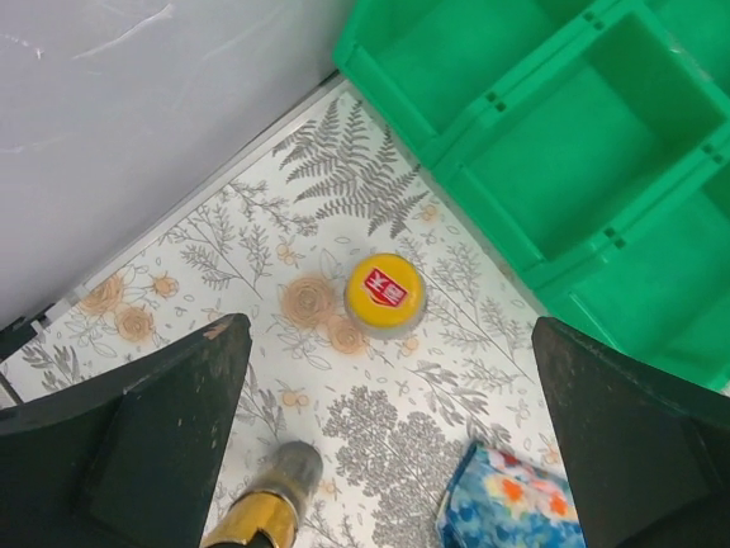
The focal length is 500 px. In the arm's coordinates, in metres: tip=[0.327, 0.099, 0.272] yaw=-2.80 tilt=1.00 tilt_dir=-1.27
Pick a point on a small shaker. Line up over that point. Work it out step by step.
Small shaker: at (255, 537)
Going straight down, the gripper lands at: (383, 328)
Error right in the picture: about -0.058 m
Error up in the picture: about -0.097 m
Picture right, in the arm's axes = (cos(yaw), sin(yaw)) = (cos(-2.80), sin(-2.80)) = (-0.942, -0.335)
Picture up, in the arm's axes = (-sin(yaw), cos(yaw)) = (0.335, -0.942)
Move = error right * picture right + error up * picture up = -0.058 * (-0.942, -0.335) + (-0.097) * (0.335, -0.942) = (0.022, 0.111) m
Goal = tip + move = (0.327, 0.099) + (0.022, 0.111) = (0.349, 0.210) m
Distance to move = sqrt(0.022^2 + 0.111^2) = 0.113 m
Lined up already (within 0.02 m)? 0.113 >= 0.02, so no
